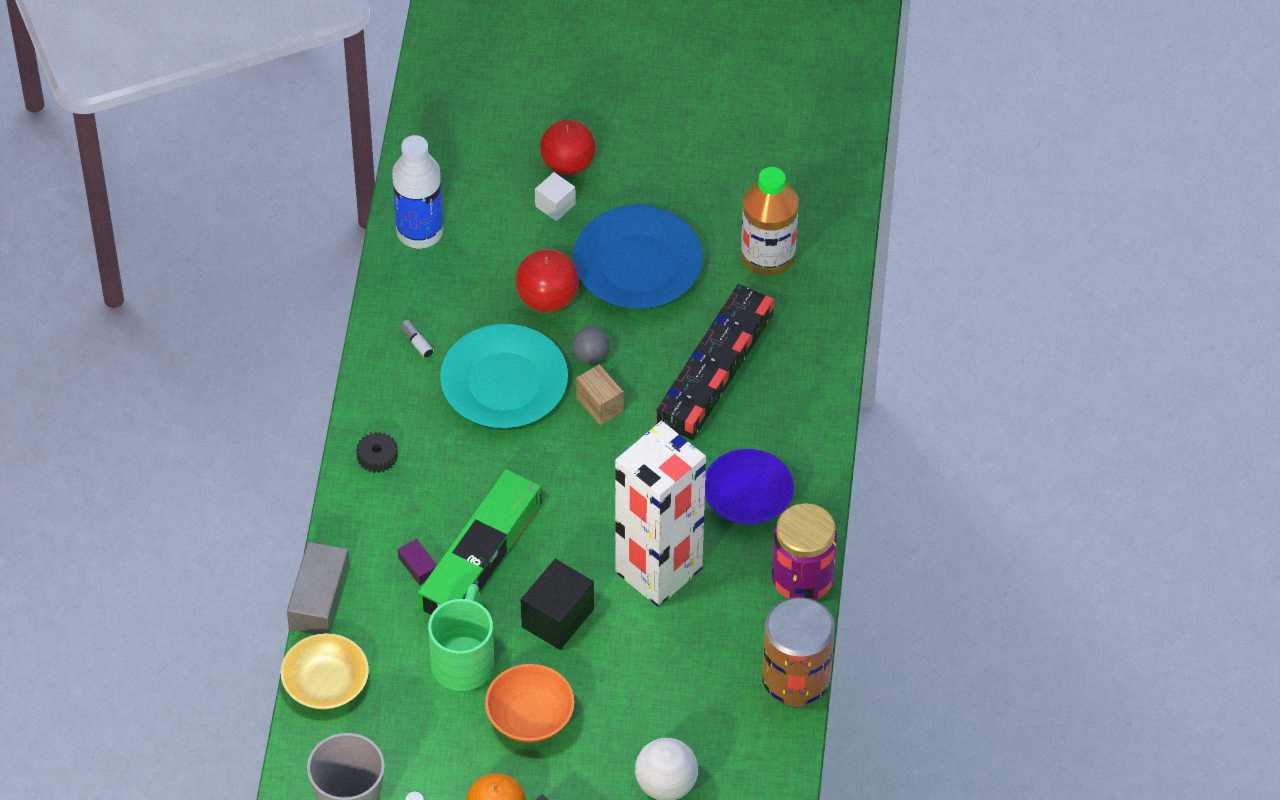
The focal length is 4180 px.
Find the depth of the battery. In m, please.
The battery is at a depth of 4.76 m.
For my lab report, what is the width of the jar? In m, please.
The physical width of the jar comes out to 0.07 m.
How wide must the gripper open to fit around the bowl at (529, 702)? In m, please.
The real width of the bowl at (529, 702) is roughly 0.09 m.
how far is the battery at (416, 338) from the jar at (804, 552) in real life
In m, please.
In the real scene, the jar at (804, 552) and the battery at (416, 338) are separated by 0.56 m, point to point.
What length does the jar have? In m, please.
Tip to tip, the jar measures about 0.11 m.
